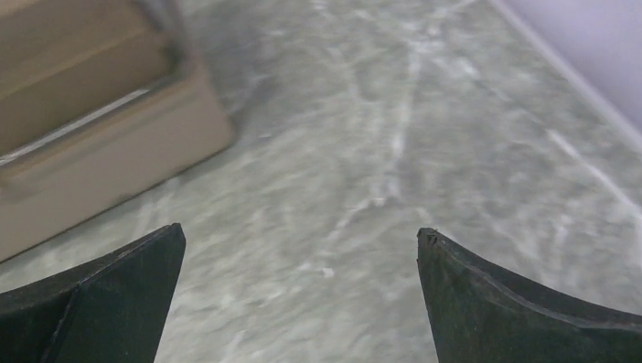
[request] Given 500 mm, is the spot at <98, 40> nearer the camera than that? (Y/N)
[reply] Y.
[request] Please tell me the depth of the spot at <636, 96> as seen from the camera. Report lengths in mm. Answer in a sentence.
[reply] It's about 349 mm away.
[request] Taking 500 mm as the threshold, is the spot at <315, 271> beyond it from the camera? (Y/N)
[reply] N.
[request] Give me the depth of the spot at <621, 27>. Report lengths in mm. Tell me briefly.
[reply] 338 mm.
